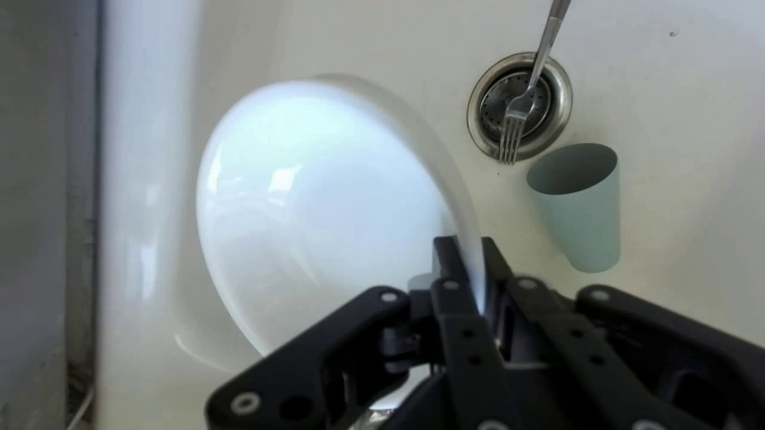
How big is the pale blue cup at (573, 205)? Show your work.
Real size ≈ 13.5 cm
Opposite edges: (571, 145), (576, 268)
Size in pixels = √((576 - 571)² + (268 - 145)²) = 123 px
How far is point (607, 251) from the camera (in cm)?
46.1
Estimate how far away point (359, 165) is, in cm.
18.5
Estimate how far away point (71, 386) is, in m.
0.503
